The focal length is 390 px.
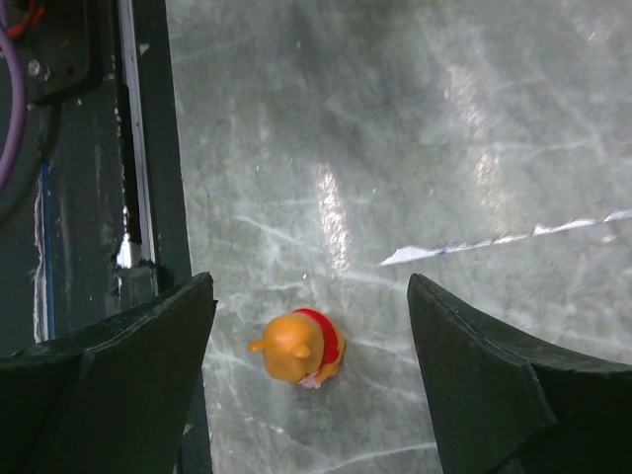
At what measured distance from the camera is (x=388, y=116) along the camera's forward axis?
188mm

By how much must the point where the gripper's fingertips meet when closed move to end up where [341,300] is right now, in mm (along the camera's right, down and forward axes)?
(14, 13, 34)

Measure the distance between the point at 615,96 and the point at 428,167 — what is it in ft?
0.262

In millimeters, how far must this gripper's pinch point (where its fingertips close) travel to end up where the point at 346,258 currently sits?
40

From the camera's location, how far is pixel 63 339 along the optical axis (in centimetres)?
8.5

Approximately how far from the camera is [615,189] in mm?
155

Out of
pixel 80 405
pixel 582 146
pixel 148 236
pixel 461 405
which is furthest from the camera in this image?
pixel 148 236

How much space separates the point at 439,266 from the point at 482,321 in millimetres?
77

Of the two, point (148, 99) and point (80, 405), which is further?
point (148, 99)

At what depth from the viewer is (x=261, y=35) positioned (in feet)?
0.712

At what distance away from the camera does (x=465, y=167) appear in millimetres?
174

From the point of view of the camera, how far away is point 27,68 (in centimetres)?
25.9

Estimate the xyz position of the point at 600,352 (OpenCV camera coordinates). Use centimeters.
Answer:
(10.8, 4.5, 14.9)

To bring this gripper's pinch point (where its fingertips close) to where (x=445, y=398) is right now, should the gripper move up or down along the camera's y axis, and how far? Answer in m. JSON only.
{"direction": "down", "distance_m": 0.024}

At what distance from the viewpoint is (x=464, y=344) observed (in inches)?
3.45

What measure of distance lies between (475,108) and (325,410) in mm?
155

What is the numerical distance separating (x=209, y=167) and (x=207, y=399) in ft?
0.405

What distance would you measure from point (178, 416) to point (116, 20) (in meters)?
0.260

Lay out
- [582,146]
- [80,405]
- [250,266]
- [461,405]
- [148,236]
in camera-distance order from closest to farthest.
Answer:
[80,405] → [461,405] → [582,146] → [250,266] → [148,236]

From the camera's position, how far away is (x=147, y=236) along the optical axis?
0.226 metres

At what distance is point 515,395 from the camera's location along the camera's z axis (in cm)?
6.4

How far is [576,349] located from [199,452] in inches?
7.14

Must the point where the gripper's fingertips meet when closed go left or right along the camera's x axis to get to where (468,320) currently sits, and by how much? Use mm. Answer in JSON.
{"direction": "right", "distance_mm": 41}

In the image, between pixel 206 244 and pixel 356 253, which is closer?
pixel 356 253

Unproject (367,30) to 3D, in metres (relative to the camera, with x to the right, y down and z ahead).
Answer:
(0.023, -0.105, 0.197)

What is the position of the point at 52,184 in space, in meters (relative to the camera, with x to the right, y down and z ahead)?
(-0.175, -0.033, 0.247)

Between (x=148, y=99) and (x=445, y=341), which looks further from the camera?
(x=148, y=99)
